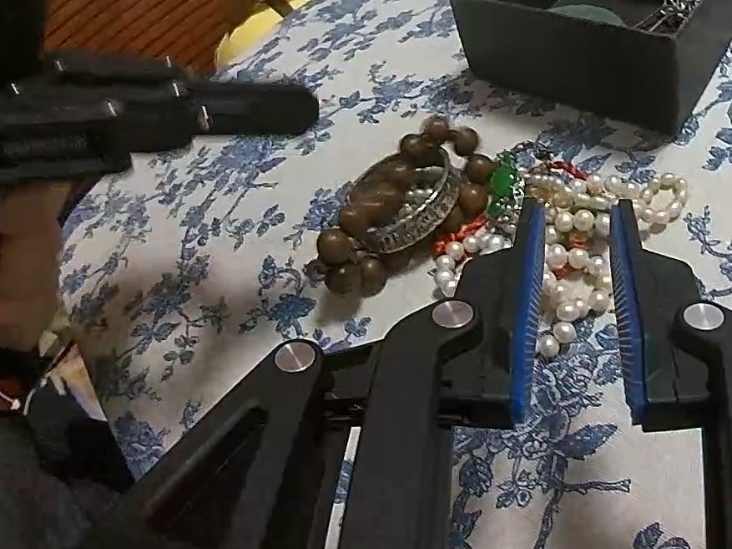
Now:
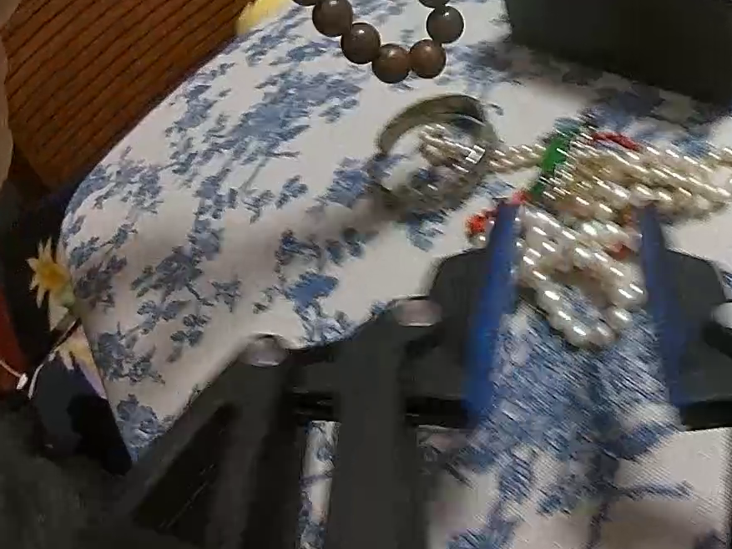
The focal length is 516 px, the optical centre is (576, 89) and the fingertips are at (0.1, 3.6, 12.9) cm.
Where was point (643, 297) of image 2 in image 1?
[585, 310]
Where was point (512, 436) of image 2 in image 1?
[473, 438]
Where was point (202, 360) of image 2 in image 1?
[194, 378]
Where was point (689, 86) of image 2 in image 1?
[635, 115]
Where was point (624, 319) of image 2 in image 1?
[569, 332]
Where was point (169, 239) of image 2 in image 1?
[159, 266]
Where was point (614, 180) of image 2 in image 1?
[561, 205]
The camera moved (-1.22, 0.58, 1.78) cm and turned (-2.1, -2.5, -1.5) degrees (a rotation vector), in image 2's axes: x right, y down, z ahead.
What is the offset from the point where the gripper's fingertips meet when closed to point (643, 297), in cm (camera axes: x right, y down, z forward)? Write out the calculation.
Same point in image 1: (585, 310)
Lens distortion: too large to triangulate
Estimated depth ~ 16.1 cm
Right of the camera ~ 2.2 cm
Down from the camera ~ 6.9 cm
Offset = (right, down, depth) - fingertips = (2.2, 6.9, 16.1) - (0.1, 3.6, 12.9) = (2.1, 3.3, 3.2) cm
Between the fingers? no
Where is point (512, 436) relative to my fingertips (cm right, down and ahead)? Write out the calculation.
Same point in image 1: (473, 438)
Lens distortion: too large to triangulate
Estimated depth ~ 12.9 cm
Right of the camera ~ -1.9 cm
Down from the camera ~ 10.5 cm
Offset = (right, down, depth) - fingertips = (-1.9, 10.5, 12.9) - (0.1, 3.6, 12.9) = (-2.0, 6.9, 0.0) cm
Between the fingers? no
